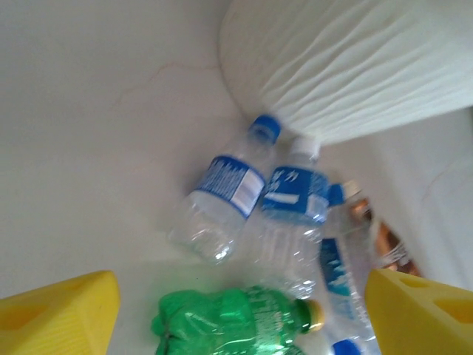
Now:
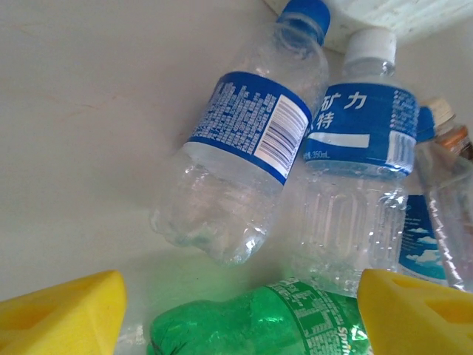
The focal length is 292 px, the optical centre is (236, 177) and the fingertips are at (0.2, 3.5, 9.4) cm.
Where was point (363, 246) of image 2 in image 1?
[293, 263]
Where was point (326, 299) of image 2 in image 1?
[269, 295]
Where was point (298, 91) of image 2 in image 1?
[259, 168]
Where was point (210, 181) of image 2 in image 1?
[204, 214]
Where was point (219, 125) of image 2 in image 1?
[213, 183]
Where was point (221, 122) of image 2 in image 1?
[214, 181]
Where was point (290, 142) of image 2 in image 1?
[252, 195]
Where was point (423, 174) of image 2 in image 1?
[336, 225]
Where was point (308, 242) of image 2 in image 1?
[260, 258]
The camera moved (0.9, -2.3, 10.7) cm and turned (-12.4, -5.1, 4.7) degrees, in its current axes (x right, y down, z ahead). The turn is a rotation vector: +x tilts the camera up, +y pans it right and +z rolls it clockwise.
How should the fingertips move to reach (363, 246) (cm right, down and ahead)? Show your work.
Same point in image 1: (293, 263)
Lens distortion: small
Without the rotation = (293, 263) rotated by (12.4, 5.1, -4.7) degrees = (322, 193)
Parallax in y = 193 − 246 = -53 px
Pixels from centre = 193 − 177 = 16 px
Depth = (focal length × move down − pixels from centre × move ahead) / parallax = (292 × (-2.3) − 16 × 10.7) / (-53) = (-671.6 − 171.2) / (-53) = -842.8 / (-53) = 15.9 cm
Right of the camera = (x − centre x) × depth / focal length = (363 − 236) × 15.9 / 292 = 6.9 cm
Down from the camera = (y − centre y) × depth / focal length = (246 − 177) × 15.9 / 292 = 3.8 cm
Offset = (right, down, depth) − fingertips = (6.9, 3.8, 15.9) − (0.2, 3.5, 9.4) = (6.7, 0.3, 6.5) cm
Would the fingertips close on that exact spot? no
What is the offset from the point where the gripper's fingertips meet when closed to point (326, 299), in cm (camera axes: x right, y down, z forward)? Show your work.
Same point in image 1: (269, 295)
Lens distortion: small
Without the rotation = (269, 295) rotated by (12.4, 5.1, -4.7) degrees = (300, 224)
Parallax in y = 224 − 299 = -75 px
Pixels from centre = 224 − 177 = 47 px
Depth = (focal length × move down − pixels from centre × move ahead) / parallax = (292 × (-2.3) − 47 × 10.7) / (-75) = (-671.6 − 502.9) / (-75) = -1174.5 / (-75) = 15.7 cm
Right of the camera = (x − centre x) × depth / focal length = (326 − 236) × 15.7 / 292 = 4.8 cm
Down from the camera = (y − centre y) × depth / focal length = (299 − 177) × 15.7 / 292 = 6.6 cm
Offset = (right, down, depth) − fingertips = (4.8, 6.6, 15.7) − (0.2, 3.5, 9.4) = (4.6, 3.1, 6.3) cm
Would the fingertips close on that exact spot? no
